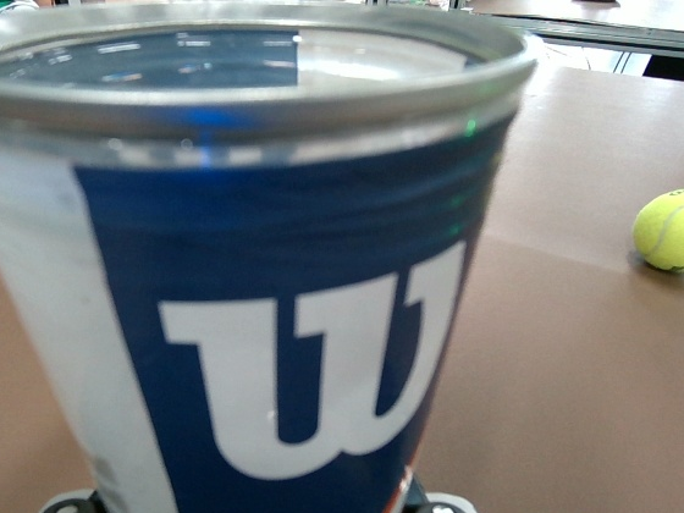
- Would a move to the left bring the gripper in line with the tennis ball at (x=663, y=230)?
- No.
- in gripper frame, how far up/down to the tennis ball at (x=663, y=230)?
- 9.7 centimetres up.
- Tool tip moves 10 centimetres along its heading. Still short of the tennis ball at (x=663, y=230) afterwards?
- Yes.
